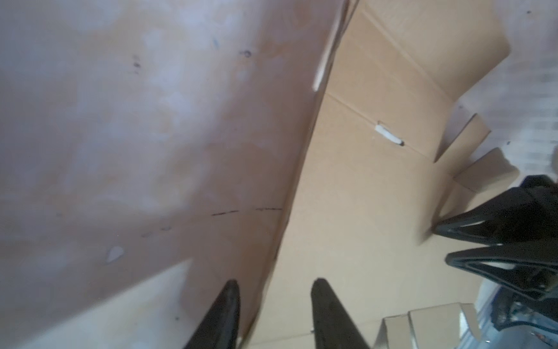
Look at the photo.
Q: Point (68, 126) or point (251, 135), which one's closer?
A: point (68, 126)
Q: Would you say point (98, 246) is behind point (448, 320), depth-wise, from the camera's view?
A: no
Q: camera to point (270, 146) distance pls
In cm, please. Number only.
A: 11.7
Q: How far is point (448, 320) from point (251, 135)? In cm, please. Number only.
A: 36.8
